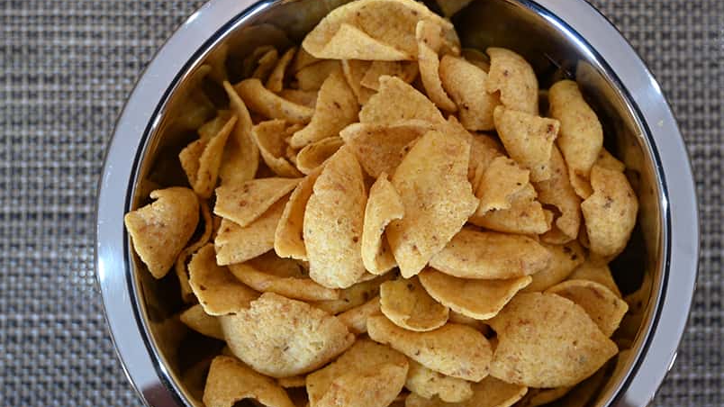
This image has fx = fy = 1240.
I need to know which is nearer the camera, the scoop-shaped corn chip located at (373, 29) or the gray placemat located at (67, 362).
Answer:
It looks like the scoop-shaped corn chip is nearer.
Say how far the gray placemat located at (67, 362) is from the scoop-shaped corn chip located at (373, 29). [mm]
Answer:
Roughly 223 millimetres in a straight line.
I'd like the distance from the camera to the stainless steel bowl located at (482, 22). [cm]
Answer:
Looks like 52.6 centimetres.
